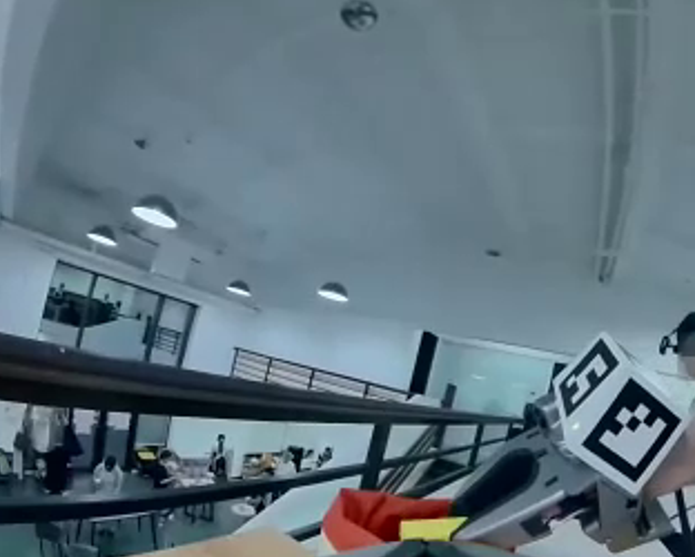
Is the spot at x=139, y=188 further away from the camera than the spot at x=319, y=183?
Yes.
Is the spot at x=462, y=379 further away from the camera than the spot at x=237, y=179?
Yes.
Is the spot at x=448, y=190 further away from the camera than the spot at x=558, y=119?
Yes.
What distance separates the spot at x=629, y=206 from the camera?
2.88m.
